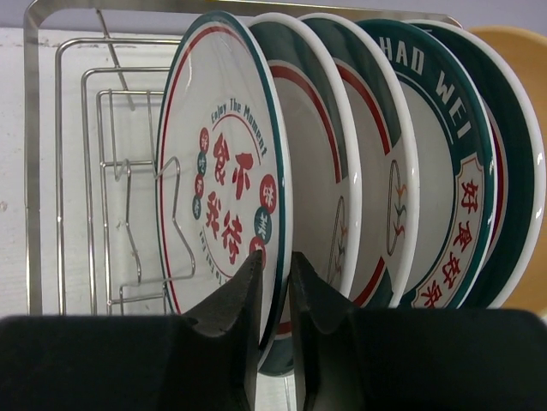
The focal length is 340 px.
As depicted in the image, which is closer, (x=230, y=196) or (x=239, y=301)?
(x=239, y=301)

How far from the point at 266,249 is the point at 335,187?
0.040 m

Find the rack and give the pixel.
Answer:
[32, 172]

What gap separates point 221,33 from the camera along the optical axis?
16.4cm

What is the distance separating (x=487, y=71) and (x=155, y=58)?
0.279m

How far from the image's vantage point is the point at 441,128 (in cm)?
16.3

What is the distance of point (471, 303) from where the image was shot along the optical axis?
159 mm

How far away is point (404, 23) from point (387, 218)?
97 millimetres

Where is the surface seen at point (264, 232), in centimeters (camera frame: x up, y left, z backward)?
(-1.2, 0.4, -14.9)

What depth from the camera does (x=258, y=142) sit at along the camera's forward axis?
14.8 centimetres

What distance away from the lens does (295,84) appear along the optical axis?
0.157 metres

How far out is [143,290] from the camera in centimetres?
27.9

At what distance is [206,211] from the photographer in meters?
0.209

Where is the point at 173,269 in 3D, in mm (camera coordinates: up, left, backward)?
(-48, 75, -253)

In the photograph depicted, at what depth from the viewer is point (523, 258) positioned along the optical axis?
144 millimetres

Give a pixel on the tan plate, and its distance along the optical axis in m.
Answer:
(529, 65), 0.180 m

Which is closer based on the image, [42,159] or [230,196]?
[230,196]

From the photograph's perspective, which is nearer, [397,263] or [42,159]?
[397,263]

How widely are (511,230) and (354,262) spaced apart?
0.080 meters
